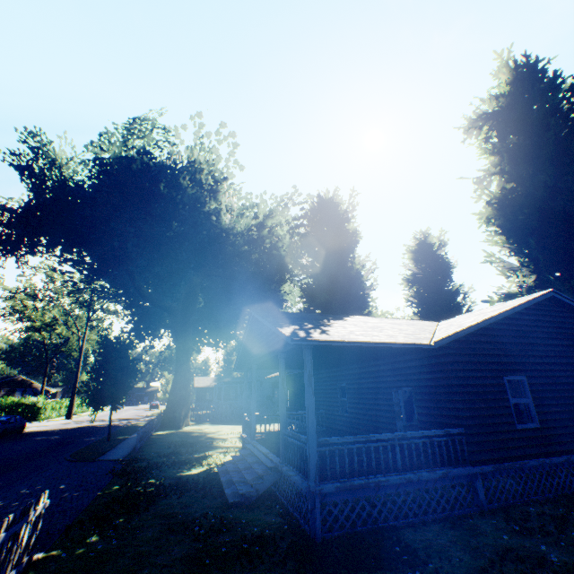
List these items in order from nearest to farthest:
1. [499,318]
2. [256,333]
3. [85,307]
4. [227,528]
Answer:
[227,528], [499,318], [256,333], [85,307]

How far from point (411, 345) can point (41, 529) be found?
35.7ft

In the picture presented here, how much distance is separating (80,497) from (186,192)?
21299mm

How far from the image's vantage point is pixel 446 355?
9.45m

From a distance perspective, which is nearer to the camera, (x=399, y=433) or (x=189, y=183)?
(x=399, y=433)

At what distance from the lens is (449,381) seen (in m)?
9.23

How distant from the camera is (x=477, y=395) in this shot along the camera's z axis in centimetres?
911

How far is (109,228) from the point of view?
25000mm

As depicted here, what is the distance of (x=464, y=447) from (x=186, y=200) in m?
24.2

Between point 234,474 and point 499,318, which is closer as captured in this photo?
point 499,318

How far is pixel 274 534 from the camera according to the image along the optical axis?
6.82 metres

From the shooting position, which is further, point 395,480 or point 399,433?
point 399,433

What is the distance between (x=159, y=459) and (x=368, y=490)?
1217 centimetres

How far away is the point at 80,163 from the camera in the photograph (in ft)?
89.2

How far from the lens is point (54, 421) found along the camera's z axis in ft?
124

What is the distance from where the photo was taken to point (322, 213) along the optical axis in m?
25.6

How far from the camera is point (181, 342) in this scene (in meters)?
31.0

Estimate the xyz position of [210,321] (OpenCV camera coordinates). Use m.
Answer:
(-7.99, 3.60, 29.89)

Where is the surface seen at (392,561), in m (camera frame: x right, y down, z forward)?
(2.07, 5.39, 5.62)

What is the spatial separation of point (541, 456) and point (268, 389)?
109 ft

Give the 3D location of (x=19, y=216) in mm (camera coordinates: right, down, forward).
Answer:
(-21396, -5627, 22938)

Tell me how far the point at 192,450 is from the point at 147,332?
23.4 m

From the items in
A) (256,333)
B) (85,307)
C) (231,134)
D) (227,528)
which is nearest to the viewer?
(227,528)
